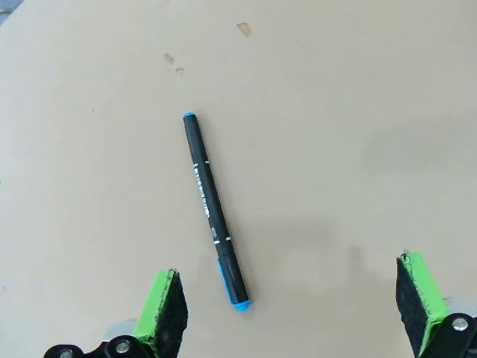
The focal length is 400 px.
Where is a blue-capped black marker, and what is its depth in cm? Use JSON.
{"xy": [230, 267], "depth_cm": 23.8}
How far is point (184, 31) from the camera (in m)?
0.270
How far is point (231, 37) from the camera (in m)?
0.264
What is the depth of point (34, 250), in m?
0.274
